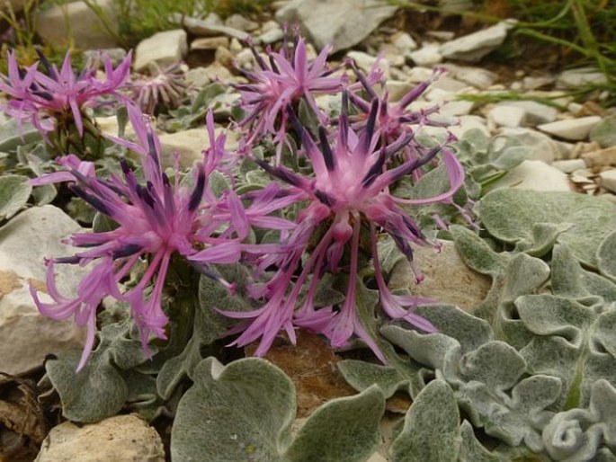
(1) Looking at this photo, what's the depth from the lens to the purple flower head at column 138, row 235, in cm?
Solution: It's 24.2 centimetres away.
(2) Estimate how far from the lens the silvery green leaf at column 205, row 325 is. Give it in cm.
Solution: It's roughly 26.4 centimetres from the lens.
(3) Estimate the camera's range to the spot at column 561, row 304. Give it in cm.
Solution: About 27.7 centimetres from the camera.
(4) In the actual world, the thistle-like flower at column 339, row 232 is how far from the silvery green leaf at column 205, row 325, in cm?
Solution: roughly 4.2 centimetres
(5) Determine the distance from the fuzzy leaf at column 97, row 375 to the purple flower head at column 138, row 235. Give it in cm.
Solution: They're about 4.1 centimetres apart.
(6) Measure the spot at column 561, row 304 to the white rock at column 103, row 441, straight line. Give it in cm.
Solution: Looks like 11.4 centimetres.
